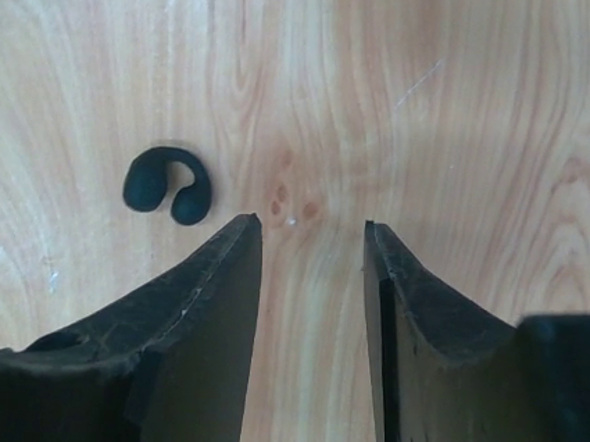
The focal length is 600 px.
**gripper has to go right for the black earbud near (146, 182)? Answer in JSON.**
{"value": false}

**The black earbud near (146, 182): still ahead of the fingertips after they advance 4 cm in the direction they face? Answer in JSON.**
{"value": false}

